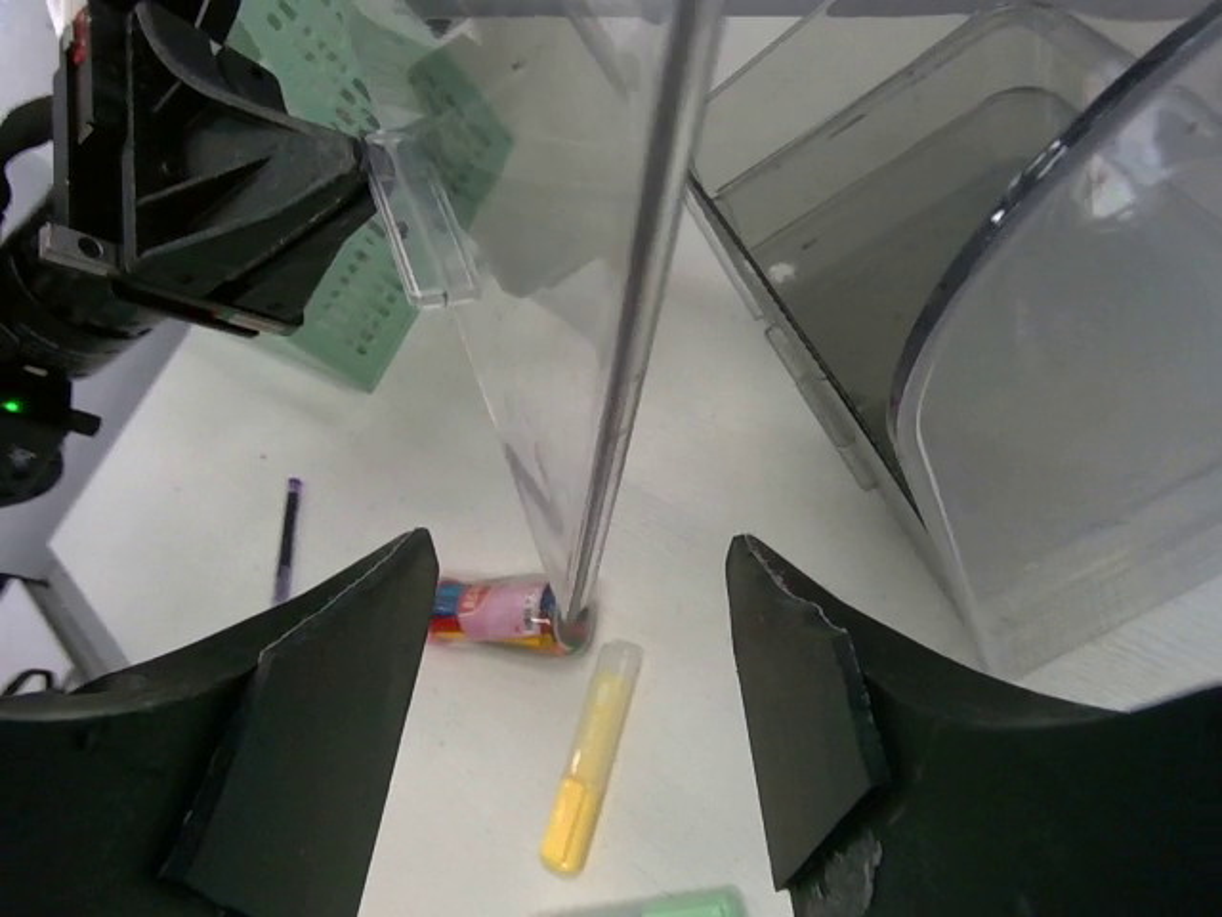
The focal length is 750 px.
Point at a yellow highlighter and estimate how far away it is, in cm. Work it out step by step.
Position in the image: (579, 801)
Edges: (557, 871), (627, 643)
Span in the image = √((627 − 557)² + (871 − 643)²) = 239 px
True span ≈ 12.1 cm
Depth = focal length × true span / span in the image = 750 × 12.1 / 239 = 38.0 cm
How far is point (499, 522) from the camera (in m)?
0.502
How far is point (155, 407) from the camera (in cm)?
78.3
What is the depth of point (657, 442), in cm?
46.7
